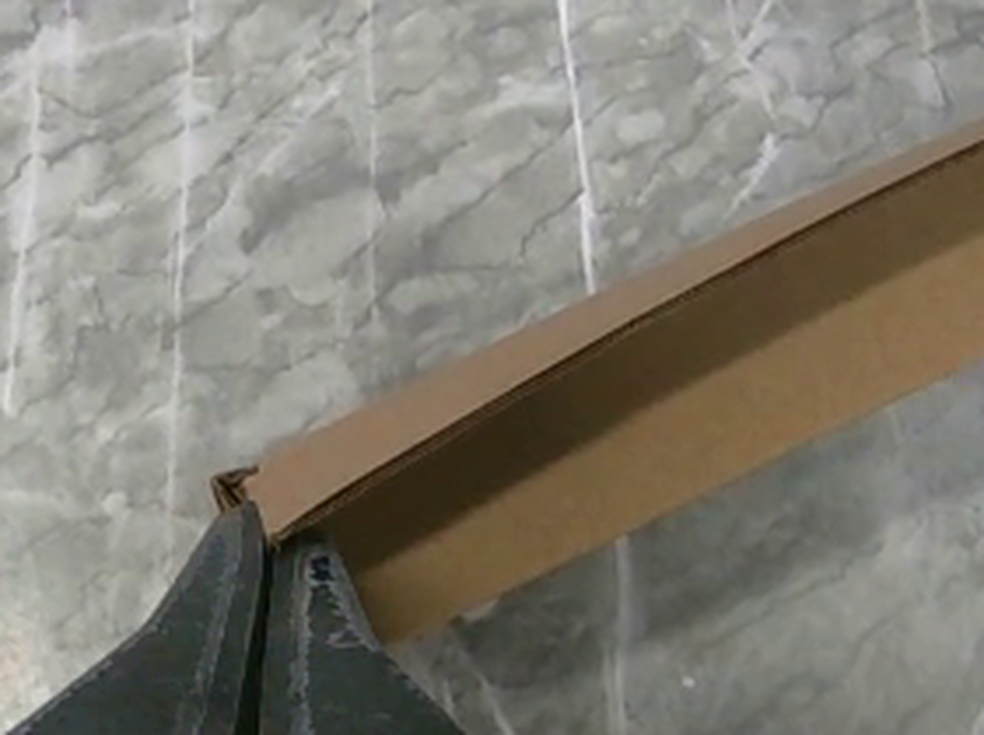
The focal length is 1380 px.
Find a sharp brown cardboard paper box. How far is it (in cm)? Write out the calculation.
Position in the image: (541, 446)
Opposite edges: (727, 234), (823, 433)
Size in the image = sqrt((823 - 727)^2 + (433 - 234)^2) = 221 px
Physical size: about 2.6 cm
Distance from the camera = focal length * physical size / size in the image = 1380 * 2.6 / 221 = 16.2 cm
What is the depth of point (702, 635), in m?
0.238
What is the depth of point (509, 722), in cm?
23.2
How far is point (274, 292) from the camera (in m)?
0.250
